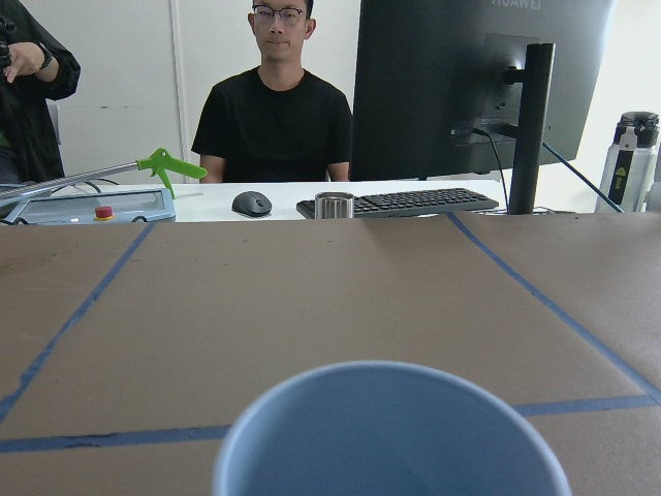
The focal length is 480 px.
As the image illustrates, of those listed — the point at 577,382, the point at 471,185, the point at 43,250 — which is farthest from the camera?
the point at 471,185

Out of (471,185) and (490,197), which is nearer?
(490,197)

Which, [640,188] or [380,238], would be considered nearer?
[380,238]

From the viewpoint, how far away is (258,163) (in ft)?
4.894

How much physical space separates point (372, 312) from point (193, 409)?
0.559 feet

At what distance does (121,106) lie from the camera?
2349mm

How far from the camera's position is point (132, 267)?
0.486m

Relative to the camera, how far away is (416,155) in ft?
2.452

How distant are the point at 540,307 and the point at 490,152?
1.524 ft

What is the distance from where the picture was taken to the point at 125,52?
2.274 meters

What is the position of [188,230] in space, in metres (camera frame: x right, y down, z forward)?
(-0.178, -0.019, 0.595)

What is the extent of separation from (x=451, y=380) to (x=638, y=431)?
162 millimetres

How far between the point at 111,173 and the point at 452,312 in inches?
35.77

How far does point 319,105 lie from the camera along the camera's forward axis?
4.903ft

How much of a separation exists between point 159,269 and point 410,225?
0.317m

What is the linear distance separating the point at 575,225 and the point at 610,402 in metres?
0.396

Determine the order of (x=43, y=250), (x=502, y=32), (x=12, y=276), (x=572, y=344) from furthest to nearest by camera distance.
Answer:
1. (x=502, y=32)
2. (x=43, y=250)
3. (x=12, y=276)
4. (x=572, y=344)

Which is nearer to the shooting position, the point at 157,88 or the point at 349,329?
the point at 349,329

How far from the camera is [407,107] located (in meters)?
0.708

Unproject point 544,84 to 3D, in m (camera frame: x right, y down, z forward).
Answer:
(0.316, -0.241, 0.708)

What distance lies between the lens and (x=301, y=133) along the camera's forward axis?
1493 mm

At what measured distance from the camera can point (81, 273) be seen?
47.0 cm

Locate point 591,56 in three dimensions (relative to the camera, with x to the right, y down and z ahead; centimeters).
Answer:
(46.2, -33.8, 84.8)
